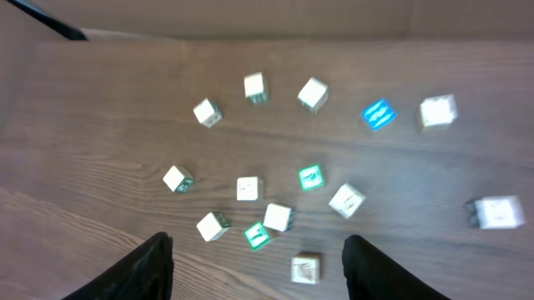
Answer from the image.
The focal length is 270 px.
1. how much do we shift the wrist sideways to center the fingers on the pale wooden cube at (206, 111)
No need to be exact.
Lining my fingers up with the pale wooden cube at (206, 111) takes a sideways move of 0.09 m left.
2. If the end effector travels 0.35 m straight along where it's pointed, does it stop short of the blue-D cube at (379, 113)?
nope
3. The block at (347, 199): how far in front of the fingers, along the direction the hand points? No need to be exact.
Along the tool axis, the block at (347, 199) sits beyond the tool tip by 0.20 m.
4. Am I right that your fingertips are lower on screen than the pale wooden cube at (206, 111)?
Yep.
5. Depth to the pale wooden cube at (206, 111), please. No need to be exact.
From the lens, the pale wooden cube at (206, 111) is about 0.43 m away.
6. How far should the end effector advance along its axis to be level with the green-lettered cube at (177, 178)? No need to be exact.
Along the tool axis, the green-lettered cube at (177, 178) sits beyond the tool tip by 0.29 m.
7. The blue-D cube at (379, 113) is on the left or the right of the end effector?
The blue-D cube at (379, 113) lies to the gripper's right.
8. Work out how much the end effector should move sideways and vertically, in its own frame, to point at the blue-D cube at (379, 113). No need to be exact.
The in-plane displacement from the gripper axis to the blue-D cube at (379, 113) amounts to 0.14 m right and 0.03 m down.
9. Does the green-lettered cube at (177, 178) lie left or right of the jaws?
The side of the gripper that the green-lettered cube at (177, 178) is on is the left.
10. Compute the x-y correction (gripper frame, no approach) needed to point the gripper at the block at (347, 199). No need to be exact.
The in-plane displacement from the gripper axis to the block at (347, 199) amounts to 0.10 m right and 0.12 m down.
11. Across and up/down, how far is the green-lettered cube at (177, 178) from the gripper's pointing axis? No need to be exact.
Aligning the claw with the green-lettered cube at (177, 178) in the gripper's own frame takes 0.14 m left and 0.15 m down.
